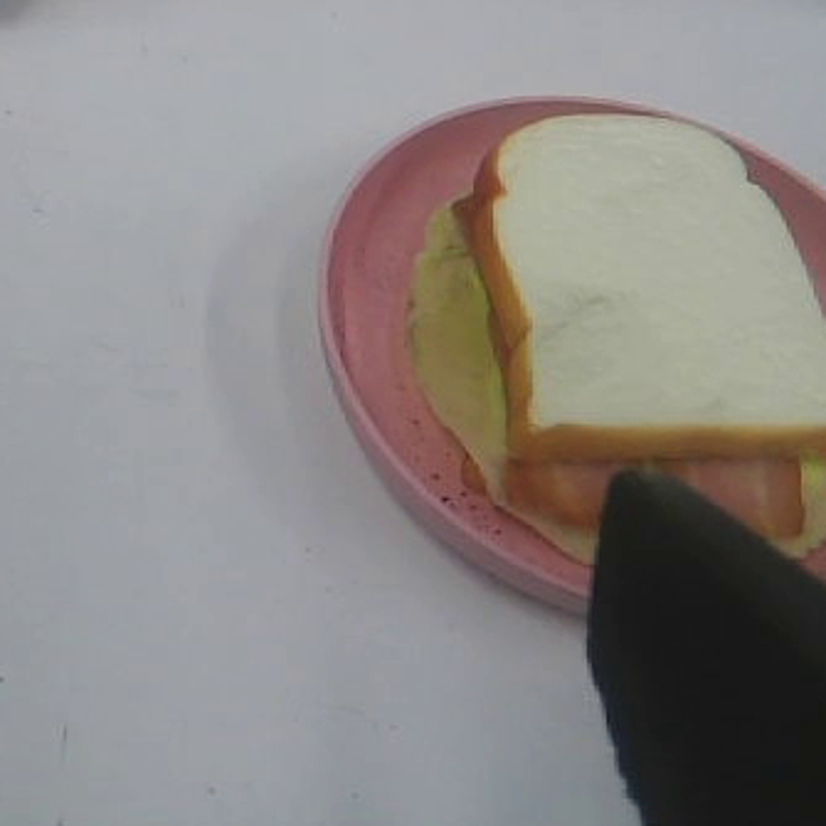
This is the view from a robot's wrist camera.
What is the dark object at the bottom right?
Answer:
It looks like a black gripper finger.
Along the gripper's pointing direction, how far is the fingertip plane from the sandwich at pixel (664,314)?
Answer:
253 millimeters
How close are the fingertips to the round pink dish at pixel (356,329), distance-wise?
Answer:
309 millimeters
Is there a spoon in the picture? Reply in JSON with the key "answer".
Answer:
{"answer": "no"}
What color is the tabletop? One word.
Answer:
White
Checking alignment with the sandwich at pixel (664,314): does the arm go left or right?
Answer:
right
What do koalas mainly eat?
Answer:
Eucalyptus leaves
